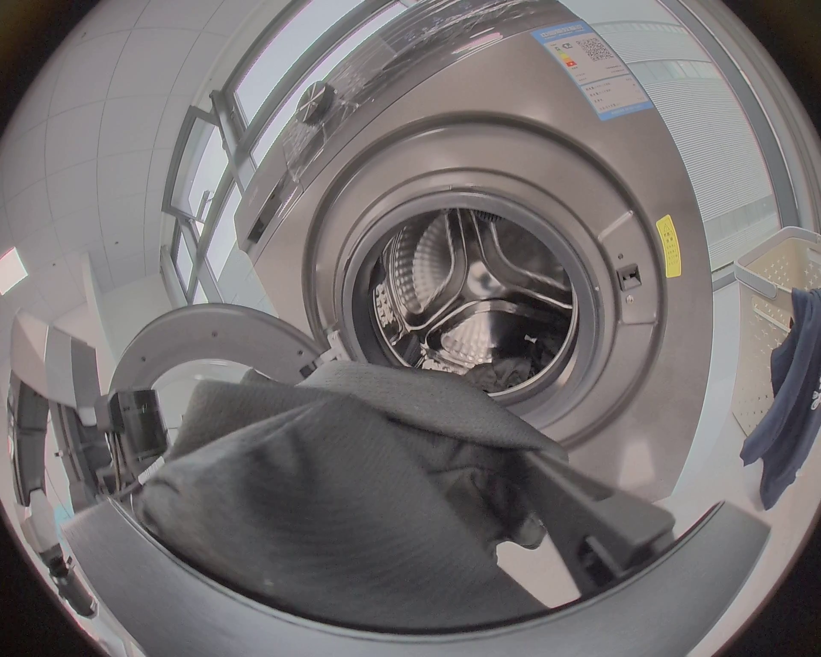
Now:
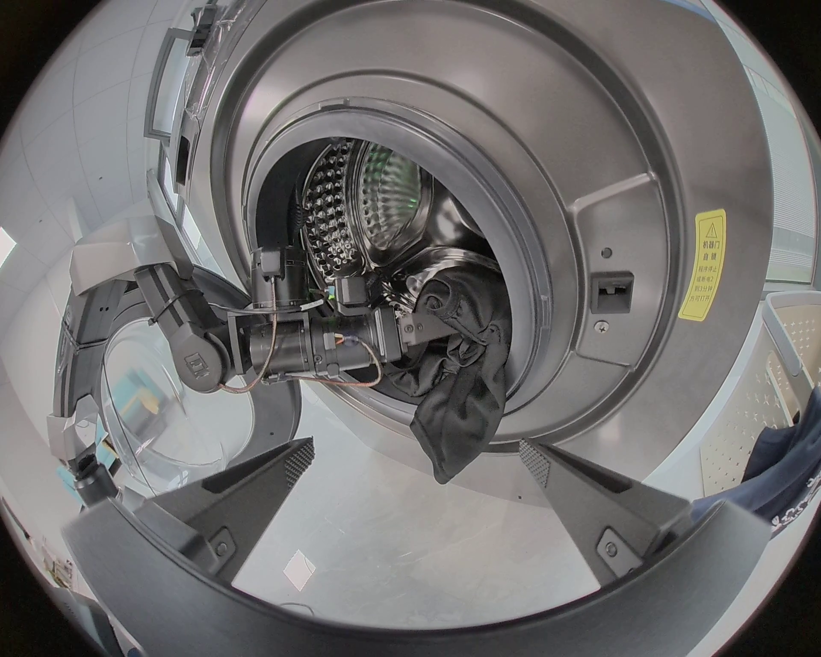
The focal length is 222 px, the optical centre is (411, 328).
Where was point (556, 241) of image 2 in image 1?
[595, 256]
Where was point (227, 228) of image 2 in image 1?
[309, 283]
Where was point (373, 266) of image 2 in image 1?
[410, 329]
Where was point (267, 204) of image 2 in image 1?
[368, 259]
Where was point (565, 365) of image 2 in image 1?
[618, 333]
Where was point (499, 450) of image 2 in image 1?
[580, 444]
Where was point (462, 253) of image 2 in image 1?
[491, 305]
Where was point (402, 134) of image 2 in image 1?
[509, 207]
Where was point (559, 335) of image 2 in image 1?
[609, 312]
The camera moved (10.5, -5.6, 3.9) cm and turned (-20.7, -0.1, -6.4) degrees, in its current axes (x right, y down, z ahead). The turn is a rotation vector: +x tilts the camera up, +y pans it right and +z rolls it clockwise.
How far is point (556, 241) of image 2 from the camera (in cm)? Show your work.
Match in image 1: (595, 256)
Lens distortion: too large to triangulate
Estimated depth ≈ 8.9 cm
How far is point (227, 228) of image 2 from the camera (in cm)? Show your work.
Match in image 1: (309, 283)
Lens distortion: too large to triangulate
Estimated depth ≈ 22.4 cm
